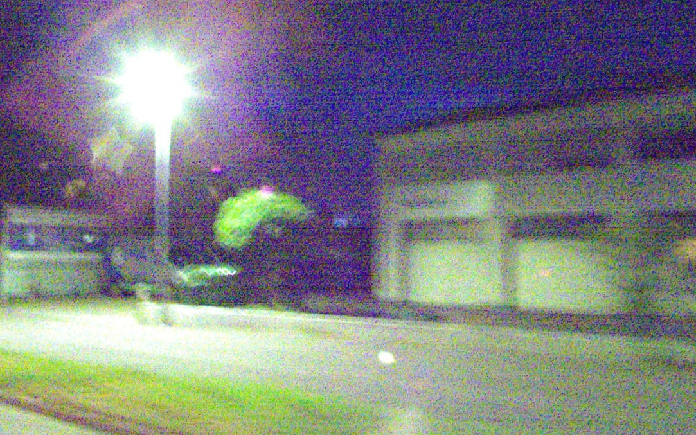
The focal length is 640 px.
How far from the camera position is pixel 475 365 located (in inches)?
369

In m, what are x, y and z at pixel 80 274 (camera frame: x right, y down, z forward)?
(-12.08, 2.47, 27.74)

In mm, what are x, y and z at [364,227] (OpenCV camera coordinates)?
(1367, 900, 56926)

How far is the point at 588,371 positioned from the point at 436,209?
45.5ft

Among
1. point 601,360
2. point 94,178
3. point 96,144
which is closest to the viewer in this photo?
point 601,360

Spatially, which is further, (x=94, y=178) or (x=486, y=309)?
(x=94, y=178)

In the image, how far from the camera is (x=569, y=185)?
790 inches

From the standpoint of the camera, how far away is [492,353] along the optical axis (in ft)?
34.2

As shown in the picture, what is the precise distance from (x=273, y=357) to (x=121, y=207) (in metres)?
27.6

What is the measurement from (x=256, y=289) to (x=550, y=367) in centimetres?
1081

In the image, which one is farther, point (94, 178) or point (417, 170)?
point (94, 178)

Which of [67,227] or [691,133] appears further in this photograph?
[67,227]

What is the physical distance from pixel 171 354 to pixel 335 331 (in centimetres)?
353

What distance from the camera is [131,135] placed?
40.7m

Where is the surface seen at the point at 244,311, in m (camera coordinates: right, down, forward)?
(-2.77, 2.43, 16.82)

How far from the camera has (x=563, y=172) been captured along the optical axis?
20.2 m

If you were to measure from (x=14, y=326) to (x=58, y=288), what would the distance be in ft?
34.9

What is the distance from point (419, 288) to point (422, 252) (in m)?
1.26

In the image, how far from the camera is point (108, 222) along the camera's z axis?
28693 mm

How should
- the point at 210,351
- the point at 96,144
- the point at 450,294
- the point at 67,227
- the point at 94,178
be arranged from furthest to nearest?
the point at 96,144 > the point at 94,178 > the point at 67,227 > the point at 450,294 > the point at 210,351

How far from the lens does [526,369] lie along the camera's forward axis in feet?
29.6

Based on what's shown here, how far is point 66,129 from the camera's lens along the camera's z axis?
32.3m

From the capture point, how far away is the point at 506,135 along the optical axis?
70.0 feet
